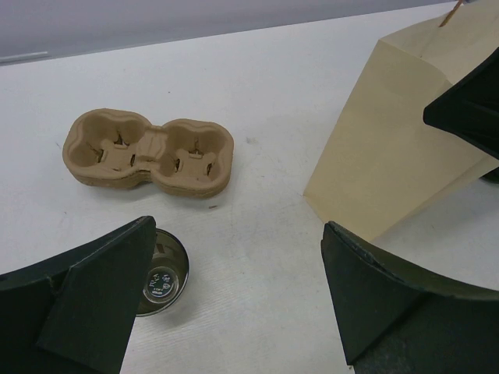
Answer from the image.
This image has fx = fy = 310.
Input: Quick check: is the end effector to the left of the pulp tray near 149,152?
Output: no
Input: With respect to the image's vertical axis, is the paper bag near 386,156 displaced down or up from the takeout coffee?
Output: up
Input: Moving the takeout coffee toward the paper bag near 386,156: is that a move to the left or to the right in this view?
Output: right
Input: In the camera image, is the takeout coffee up or down from the pulp tray near 149,152?
Output: down
